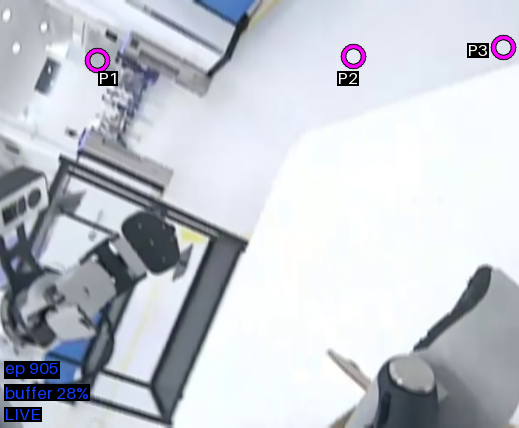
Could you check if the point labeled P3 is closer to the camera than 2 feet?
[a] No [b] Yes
[a] No
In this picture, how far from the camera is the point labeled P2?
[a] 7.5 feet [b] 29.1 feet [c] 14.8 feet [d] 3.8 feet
[a] 7.5 feet
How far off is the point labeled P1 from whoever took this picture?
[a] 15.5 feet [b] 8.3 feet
[a] 15.5 feet
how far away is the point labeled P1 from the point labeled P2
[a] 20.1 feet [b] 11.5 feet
[b] 11.5 feet
